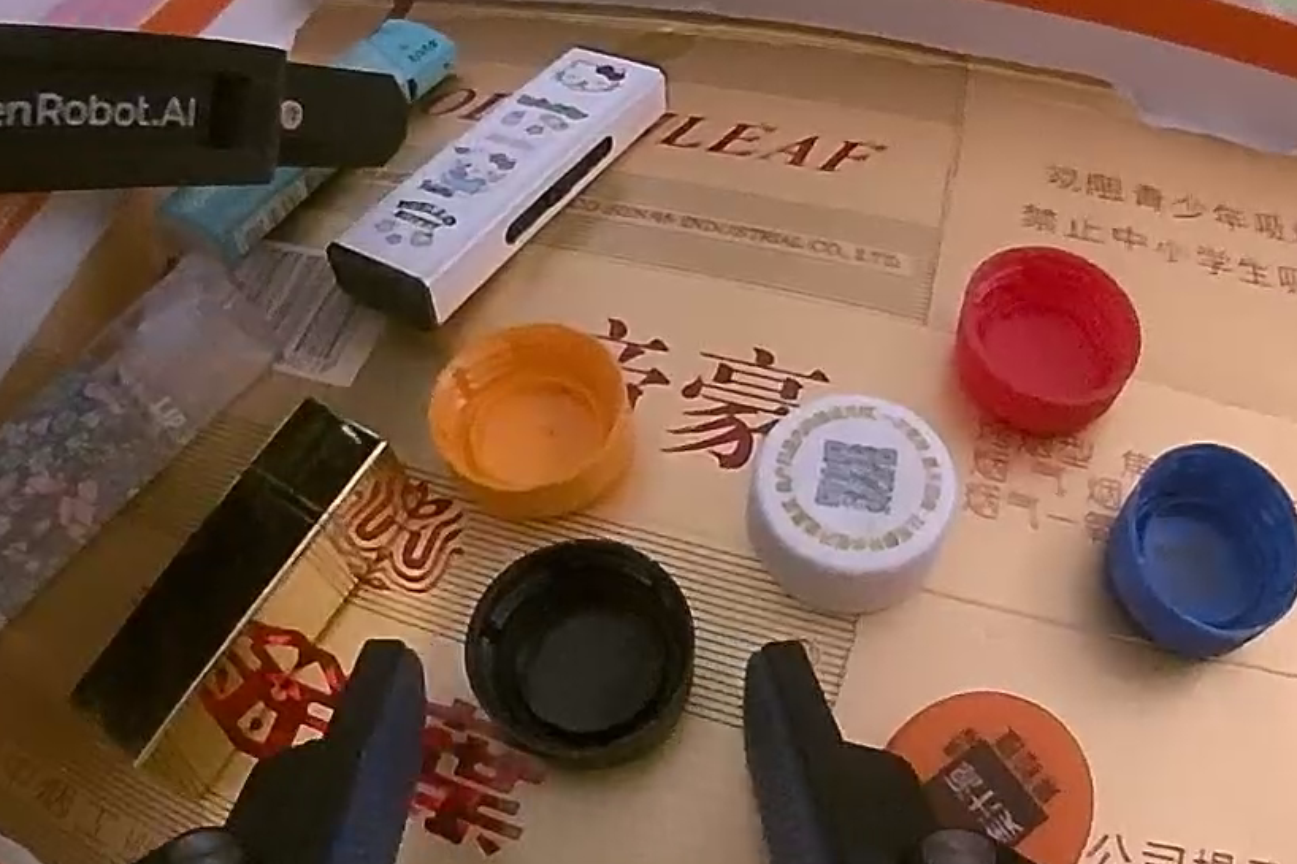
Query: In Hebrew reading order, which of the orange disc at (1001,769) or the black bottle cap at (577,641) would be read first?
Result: the orange disc
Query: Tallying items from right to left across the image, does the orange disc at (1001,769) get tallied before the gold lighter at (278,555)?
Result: yes
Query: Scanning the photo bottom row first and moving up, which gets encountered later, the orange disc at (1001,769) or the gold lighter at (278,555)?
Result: the gold lighter
